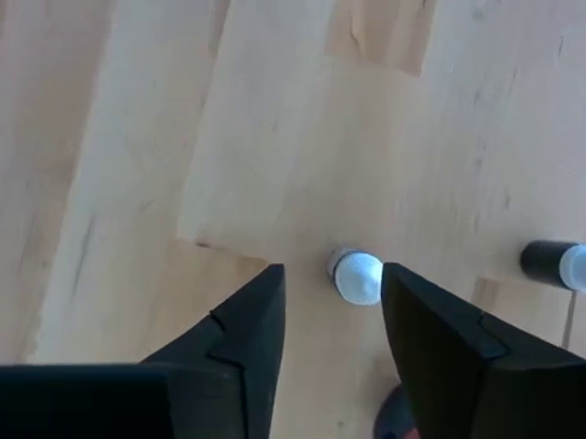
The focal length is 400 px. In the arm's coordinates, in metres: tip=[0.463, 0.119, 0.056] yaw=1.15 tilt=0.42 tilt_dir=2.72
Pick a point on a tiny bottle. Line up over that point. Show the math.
Tiny bottle: pixel (581, 267)
Spot straight below the gripper: (329, 271)
Offset right in the picture ≈ 0.090 m
Offset up in the picture ≈ 0.003 m
Picture right, in the arm's axes = (cos(yaw), sin(yaw)) = (cos(1.15), sin(1.15)) = (0.408, 0.913)
Picture up, in the arm's axes = (-sin(yaw), cos(yaw)) = (-0.913, 0.408)
Move = offset right × picture right + offset up × picture up = 0.090 × (0.408, 0.913) + 0.003 × (-0.913, 0.408) = (0.034, 0.083) m
Target = tip + move = (0.463, 0.119) + (0.034, 0.083) = (0.497, 0.202) m
Distance to move = √(0.034² + 0.083²) = 0.090 m
Lined up before the move (within 0.02 m)? 0.090 ≥ 0.02, so no
